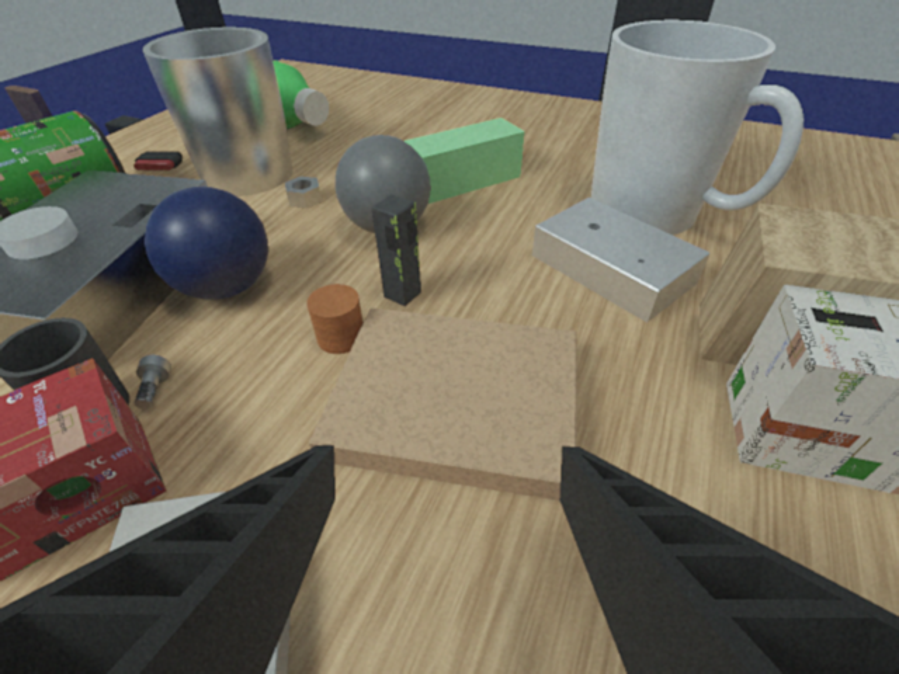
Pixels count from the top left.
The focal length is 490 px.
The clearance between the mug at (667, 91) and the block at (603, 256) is 13 millimetres.
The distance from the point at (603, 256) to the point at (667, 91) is 100 millimetres.
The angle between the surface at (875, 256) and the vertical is 77°.
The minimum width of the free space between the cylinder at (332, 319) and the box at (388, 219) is 27 millimetres.
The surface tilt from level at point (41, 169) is 65°.
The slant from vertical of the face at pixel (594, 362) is 90°.
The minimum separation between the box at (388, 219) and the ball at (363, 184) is 37 millimetres.
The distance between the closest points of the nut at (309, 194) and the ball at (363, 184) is 39 millimetres.
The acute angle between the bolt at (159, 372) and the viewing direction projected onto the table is 10°.
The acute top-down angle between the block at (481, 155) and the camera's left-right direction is 29°.
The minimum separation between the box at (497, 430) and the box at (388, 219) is 20 millimetres.
